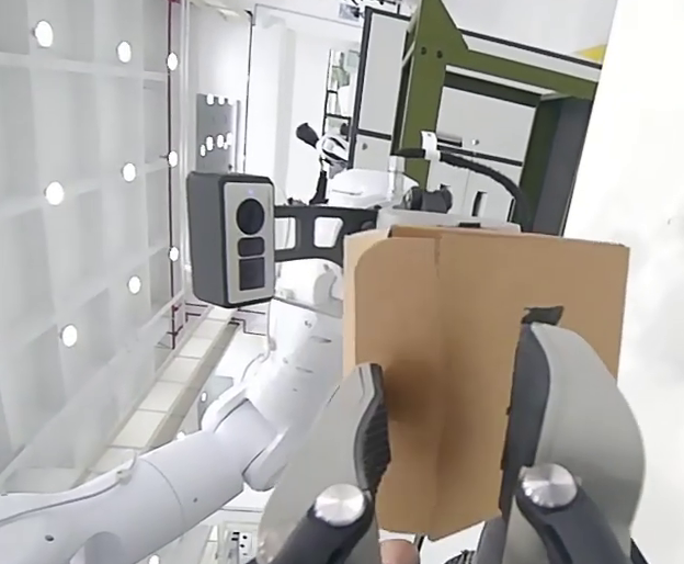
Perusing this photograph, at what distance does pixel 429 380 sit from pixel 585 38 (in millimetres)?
2427

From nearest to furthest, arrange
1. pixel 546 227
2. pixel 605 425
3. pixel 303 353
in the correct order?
1. pixel 605 425
2. pixel 303 353
3. pixel 546 227

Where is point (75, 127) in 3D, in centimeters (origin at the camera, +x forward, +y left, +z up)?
(578.7, 250.8, 141.3)

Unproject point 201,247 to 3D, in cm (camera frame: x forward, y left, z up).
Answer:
(29.9, 7.3, 1.6)

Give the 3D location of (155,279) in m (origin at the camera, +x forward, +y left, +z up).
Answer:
(6.992, 2.257, -0.018)

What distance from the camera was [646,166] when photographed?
43.4cm

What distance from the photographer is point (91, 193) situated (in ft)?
19.755

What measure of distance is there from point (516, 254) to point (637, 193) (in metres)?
0.366

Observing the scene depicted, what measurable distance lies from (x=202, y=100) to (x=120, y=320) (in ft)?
8.927

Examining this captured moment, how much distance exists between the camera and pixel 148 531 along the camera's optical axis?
18.99 inches

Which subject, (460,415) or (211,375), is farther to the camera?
(211,375)

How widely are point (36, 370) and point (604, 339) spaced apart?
19.565 ft

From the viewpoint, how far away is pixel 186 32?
6.872m

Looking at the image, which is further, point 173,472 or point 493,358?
point 173,472

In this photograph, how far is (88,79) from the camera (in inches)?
233.33

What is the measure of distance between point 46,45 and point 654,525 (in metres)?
6.168

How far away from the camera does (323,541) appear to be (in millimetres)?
77

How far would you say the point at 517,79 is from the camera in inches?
32.55

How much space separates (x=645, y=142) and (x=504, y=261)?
38.3cm

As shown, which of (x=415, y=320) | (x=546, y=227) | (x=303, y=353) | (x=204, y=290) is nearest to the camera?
(x=415, y=320)

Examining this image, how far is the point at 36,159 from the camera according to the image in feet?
17.447

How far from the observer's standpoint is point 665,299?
377 millimetres

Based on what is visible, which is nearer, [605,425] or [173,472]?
[605,425]
